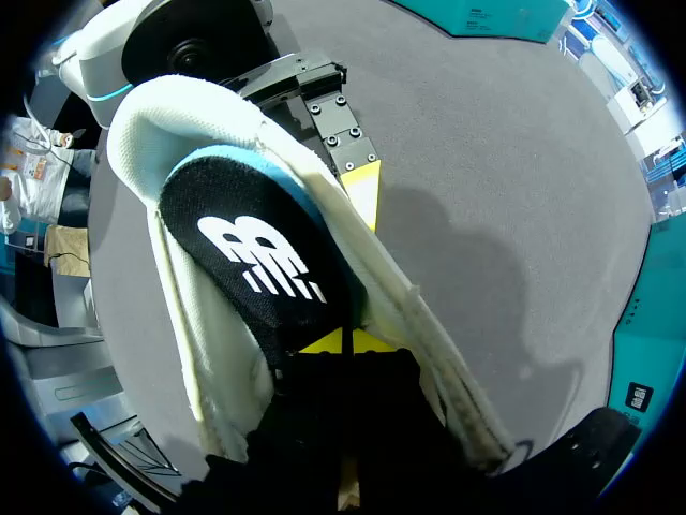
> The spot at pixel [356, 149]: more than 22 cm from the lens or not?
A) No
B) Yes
A
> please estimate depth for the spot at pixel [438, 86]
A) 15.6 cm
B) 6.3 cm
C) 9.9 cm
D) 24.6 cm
A
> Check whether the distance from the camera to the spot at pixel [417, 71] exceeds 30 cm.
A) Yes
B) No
B
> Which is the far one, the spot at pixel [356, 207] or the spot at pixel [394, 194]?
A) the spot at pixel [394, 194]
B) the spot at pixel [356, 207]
A
